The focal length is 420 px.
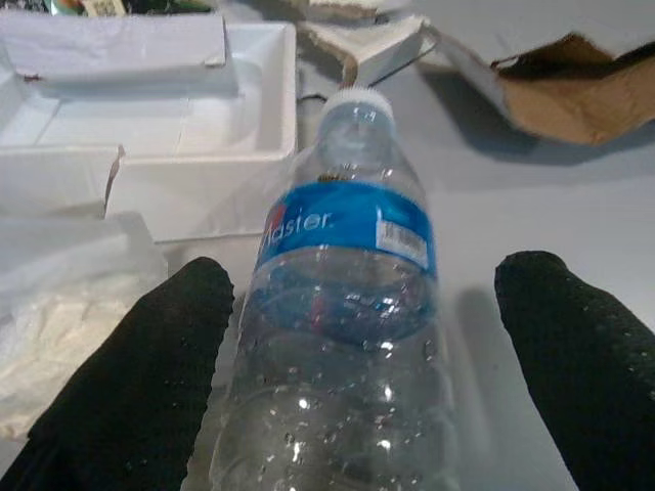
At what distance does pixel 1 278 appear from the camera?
0.332ft

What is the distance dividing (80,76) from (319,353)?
0.614 feet

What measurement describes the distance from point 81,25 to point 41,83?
1.33 inches

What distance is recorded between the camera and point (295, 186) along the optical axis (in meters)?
0.117

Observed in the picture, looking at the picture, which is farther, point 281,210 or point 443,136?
point 443,136

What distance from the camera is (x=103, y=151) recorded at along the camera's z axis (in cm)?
13.7

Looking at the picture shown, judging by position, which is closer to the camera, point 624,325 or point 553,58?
point 624,325

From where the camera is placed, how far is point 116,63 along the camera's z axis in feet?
0.626

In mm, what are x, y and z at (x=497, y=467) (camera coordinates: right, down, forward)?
(46, 60, 111)

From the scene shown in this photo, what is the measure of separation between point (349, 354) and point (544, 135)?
137 mm

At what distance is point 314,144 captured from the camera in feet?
0.455

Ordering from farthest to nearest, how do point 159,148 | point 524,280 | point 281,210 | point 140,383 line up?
point 159,148 → point 281,210 → point 524,280 → point 140,383

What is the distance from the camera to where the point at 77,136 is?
0.193 m

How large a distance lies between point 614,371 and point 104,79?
221mm

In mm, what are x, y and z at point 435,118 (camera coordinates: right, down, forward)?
(55, -66, 213)

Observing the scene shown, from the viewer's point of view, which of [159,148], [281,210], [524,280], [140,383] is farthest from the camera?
[159,148]

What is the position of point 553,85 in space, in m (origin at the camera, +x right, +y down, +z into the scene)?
(0.118, -0.084, 0.214)

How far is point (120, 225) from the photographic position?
0.114m

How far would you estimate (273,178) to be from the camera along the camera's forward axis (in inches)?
5.65

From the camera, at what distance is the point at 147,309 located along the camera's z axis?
0.075 m

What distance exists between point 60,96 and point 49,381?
0.537 ft

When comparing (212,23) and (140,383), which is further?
(212,23)

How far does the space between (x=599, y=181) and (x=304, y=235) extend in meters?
0.155
